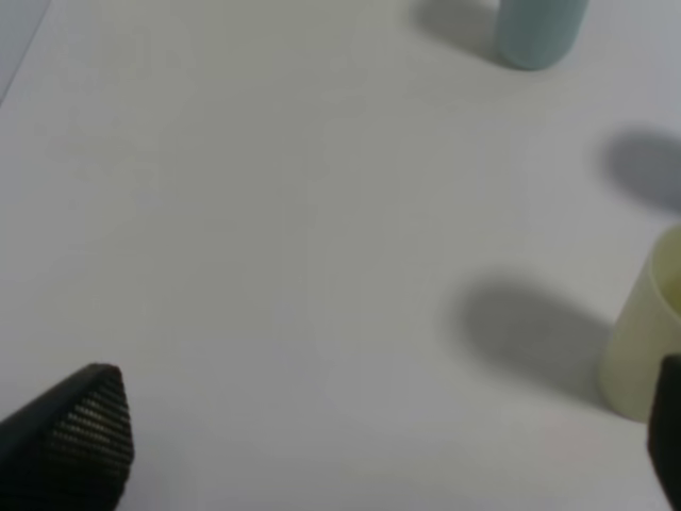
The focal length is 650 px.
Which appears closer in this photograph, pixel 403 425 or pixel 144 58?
pixel 403 425

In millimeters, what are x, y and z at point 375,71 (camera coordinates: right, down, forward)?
(28, -137, 497)

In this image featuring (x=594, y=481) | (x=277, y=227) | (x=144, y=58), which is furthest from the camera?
(x=144, y=58)

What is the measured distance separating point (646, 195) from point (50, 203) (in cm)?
37.7

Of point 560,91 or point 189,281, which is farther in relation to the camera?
point 560,91

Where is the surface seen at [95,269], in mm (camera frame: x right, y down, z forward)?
(-142, 11, 381)

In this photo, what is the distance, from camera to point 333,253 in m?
0.39

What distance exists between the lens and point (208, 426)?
319 mm

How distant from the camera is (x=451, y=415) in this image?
321mm

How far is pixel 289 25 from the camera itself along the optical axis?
1.756 ft

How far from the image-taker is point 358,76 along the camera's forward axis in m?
0.49

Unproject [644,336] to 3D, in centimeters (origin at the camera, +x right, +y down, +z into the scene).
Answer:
(13.1, 3.7, 28.0)

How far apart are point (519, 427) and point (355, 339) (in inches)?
3.68

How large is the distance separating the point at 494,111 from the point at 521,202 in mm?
89

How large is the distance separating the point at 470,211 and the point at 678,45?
9.81 inches

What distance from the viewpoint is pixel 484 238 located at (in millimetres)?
392

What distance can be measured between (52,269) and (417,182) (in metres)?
0.23

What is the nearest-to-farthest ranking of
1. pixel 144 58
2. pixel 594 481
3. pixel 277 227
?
pixel 594 481, pixel 277 227, pixel 144 58

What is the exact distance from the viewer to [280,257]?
0.39 meters

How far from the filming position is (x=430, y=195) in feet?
1.36

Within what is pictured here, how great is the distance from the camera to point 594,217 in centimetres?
40.1

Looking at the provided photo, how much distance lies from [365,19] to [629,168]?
244mm

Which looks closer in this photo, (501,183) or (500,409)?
(500,409)
